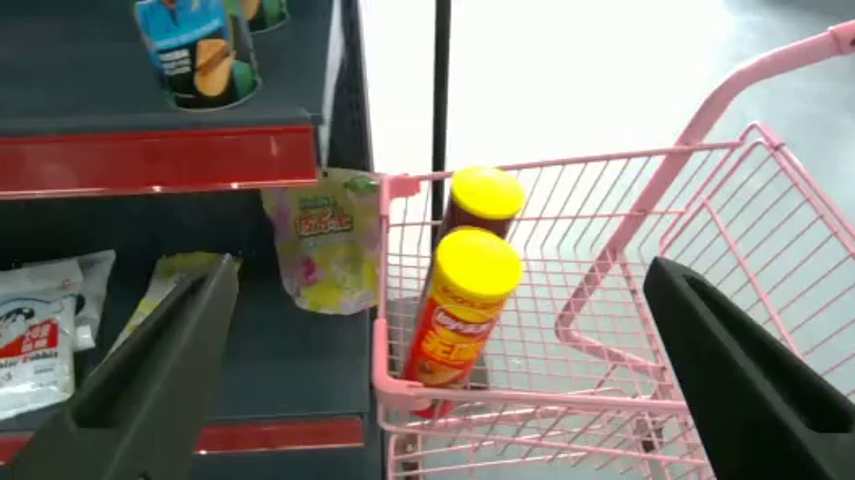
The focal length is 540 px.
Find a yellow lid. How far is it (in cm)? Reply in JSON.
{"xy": [487, 192], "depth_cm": 47.1}
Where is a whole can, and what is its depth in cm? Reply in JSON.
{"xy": [476, 273], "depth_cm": 39.7}
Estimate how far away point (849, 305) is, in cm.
141.4
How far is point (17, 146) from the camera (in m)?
0.344
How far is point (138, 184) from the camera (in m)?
0.355
